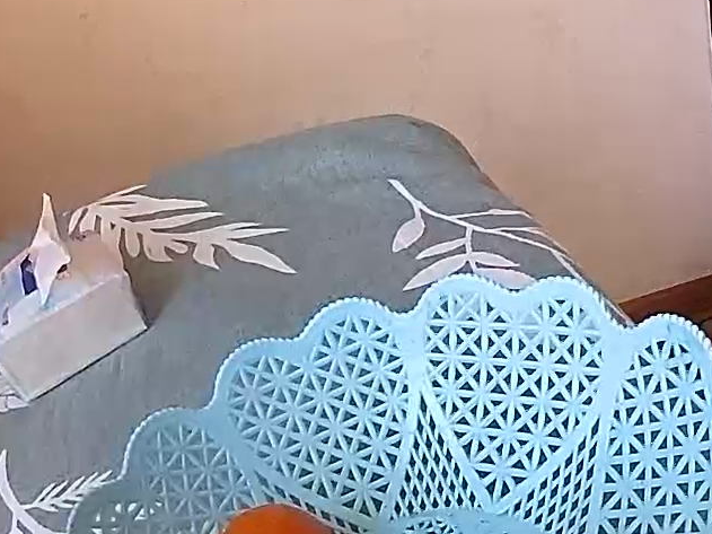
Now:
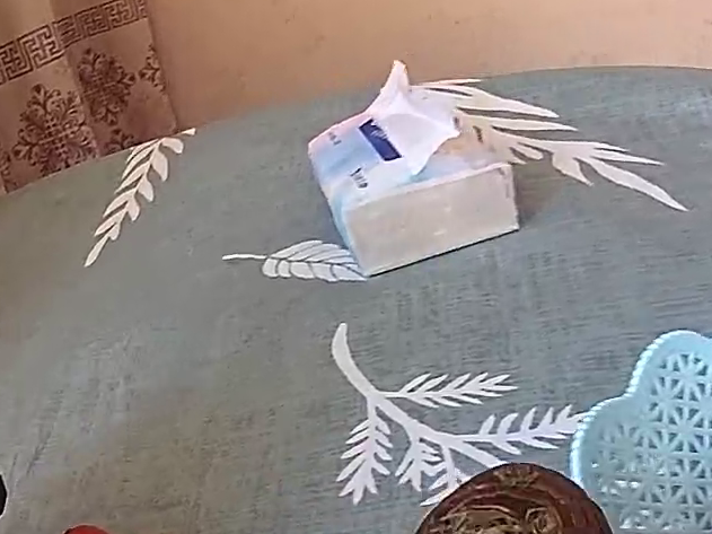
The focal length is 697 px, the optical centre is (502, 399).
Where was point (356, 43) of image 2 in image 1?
[93, 154]
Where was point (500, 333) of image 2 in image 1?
[111, 433]
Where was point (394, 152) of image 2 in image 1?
[34, 285]
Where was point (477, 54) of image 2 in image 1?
[205, 139]
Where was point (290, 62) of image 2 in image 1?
[38, 185]
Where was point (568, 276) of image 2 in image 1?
[174, 365]
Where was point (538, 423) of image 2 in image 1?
hidden
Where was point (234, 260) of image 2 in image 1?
out of view
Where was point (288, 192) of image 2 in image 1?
out of view
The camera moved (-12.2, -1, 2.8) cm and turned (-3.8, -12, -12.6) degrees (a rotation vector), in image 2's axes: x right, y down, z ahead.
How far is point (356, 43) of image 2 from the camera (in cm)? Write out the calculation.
Match in image 1: (93, 154)
Lens distortion: too large to triangulate
Depth by eye ≈ 101.4 cm
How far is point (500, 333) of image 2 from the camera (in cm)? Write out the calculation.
Match in image 1: (111, 433)
Lens distortion: too large to triangulate
Depth by eye ≈ 31.0 cm
